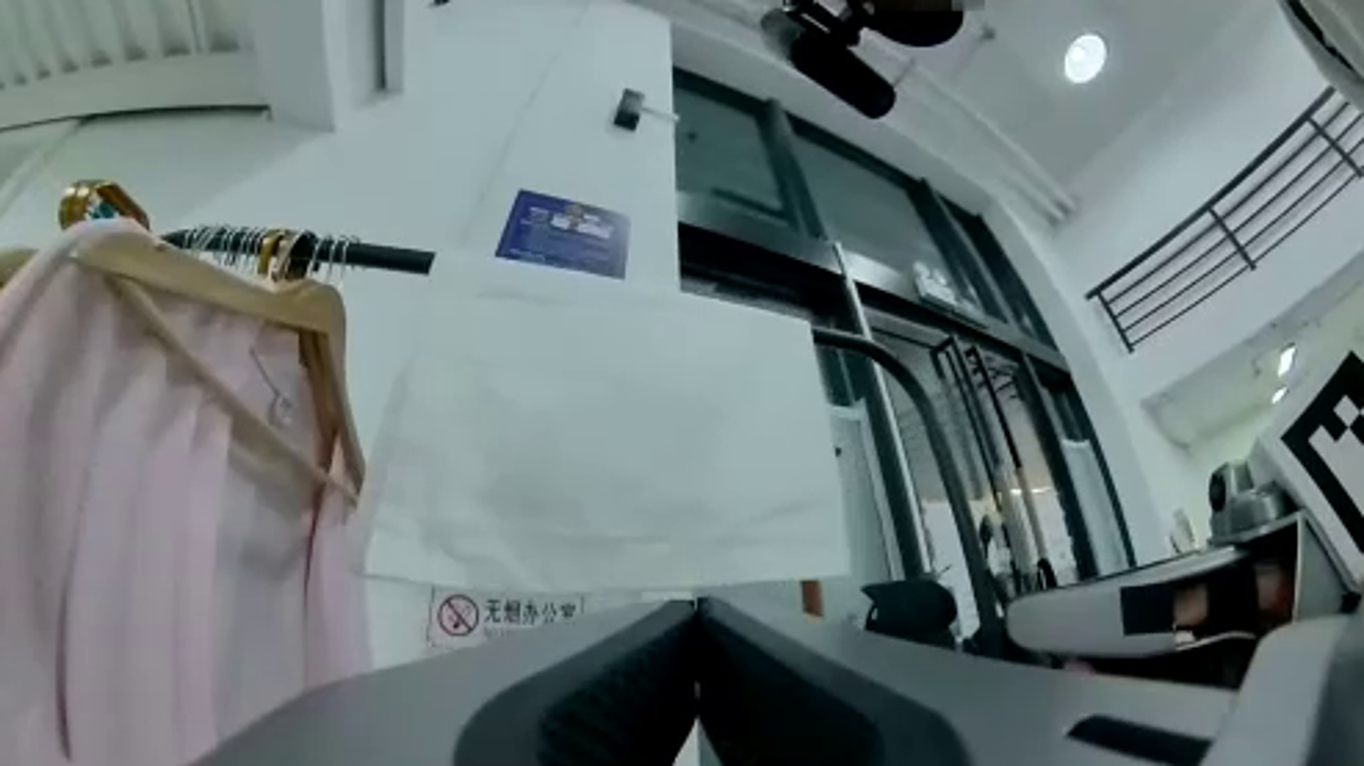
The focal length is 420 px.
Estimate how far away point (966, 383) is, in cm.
199.2
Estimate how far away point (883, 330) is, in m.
1.97
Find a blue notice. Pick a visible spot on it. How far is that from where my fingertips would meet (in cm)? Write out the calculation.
Where the fingertips would meet: at (720, 589), depth ≈ 11.0 cm
Blue notice: at (565, 233), depth ≈ 96.0 cm
Ahead = object depth - fingertip depth = 96.0 - 11.0 = 85.0 cm
Right of the fingertips ≈ -31.6 cm
Down from the fingertips ≈ -45.2 cm
Distance = √(ahead² + right² + down²) = √(85.0² + (-31.6)² + (-45.2)²) = 101.3 cm
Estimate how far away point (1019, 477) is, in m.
1.79
